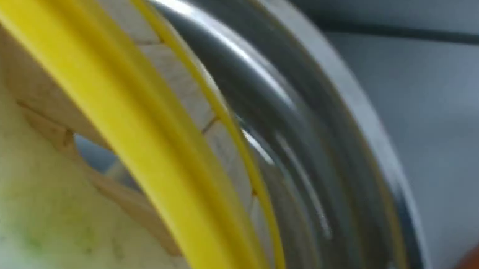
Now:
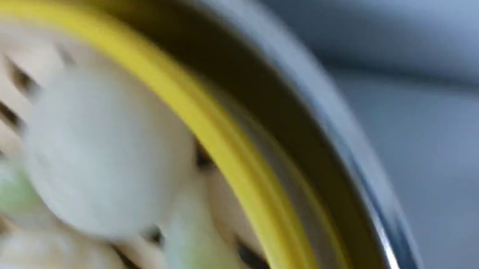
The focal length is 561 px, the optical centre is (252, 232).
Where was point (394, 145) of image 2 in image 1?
[387, 98]
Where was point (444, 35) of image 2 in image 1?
out of view
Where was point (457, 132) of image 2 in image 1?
[445, 82]
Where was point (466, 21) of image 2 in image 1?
out of view
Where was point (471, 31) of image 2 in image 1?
out of view
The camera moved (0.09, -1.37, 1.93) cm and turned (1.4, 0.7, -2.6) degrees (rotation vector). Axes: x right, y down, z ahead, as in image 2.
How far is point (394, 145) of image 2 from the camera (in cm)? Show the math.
Same point in image 1: (387, 98)
Lens distortion: small
Without the rotation = (387, 98) rotated by (-1.4, -0.7, 2.6) degrees = (385, 119)
Disparity in y = 119 - 145 = -26 px
Pixels from centre = 119 - 232 = -113 px
Depth = (focal length * move down - pixels from centre * move ahead) / disparity = (561 * (-1.37) - (-113) * 1.93) / (-26) = (-768.57 - (-218.09)) / (-26) = -550.48 / (-26) = 21.2 cm
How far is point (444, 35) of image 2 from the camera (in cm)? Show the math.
Same point in image 1: out of view, so can't triangulate
Estimated depth: about 19.5 cm
